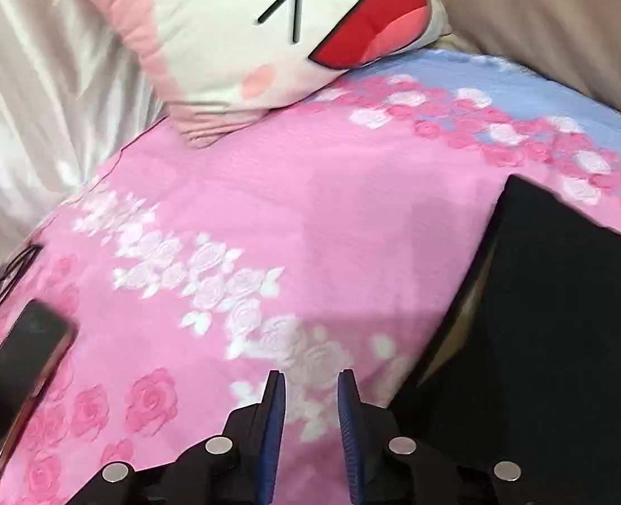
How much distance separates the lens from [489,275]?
15.3cm

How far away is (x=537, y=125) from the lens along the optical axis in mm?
267

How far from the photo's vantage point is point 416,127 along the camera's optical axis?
0.283 meters

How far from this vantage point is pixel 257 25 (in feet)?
0.906

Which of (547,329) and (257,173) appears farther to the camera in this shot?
(257,173)

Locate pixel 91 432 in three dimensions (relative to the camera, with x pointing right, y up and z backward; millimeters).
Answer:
(-130, -101, -152)

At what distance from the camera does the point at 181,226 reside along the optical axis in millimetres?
253

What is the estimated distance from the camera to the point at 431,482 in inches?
2.26

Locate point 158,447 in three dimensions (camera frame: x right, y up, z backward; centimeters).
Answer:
(-7.8, -9.7, -14.2)

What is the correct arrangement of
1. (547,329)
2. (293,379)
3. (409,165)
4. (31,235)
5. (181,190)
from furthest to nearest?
(31,235) > (181,190) > (409,165) > (293,379) > (547,329)

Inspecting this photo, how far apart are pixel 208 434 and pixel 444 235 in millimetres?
171

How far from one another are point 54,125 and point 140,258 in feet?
0.861

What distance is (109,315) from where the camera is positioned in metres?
0.209

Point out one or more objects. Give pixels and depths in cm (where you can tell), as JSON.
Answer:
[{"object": "pink rose bedspread", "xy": [257, 240], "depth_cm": 22.4}, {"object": "black pants", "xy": [594, 386], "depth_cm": 10.7}, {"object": "black phone", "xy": [13, 392]}, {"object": "cat-face pillow", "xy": [274, 9], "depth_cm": 27.0}]

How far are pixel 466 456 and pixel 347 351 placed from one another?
0.077 m

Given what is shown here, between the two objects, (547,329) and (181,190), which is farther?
(181,190)

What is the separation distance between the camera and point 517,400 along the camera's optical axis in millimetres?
106

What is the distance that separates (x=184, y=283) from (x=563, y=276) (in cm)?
22.4
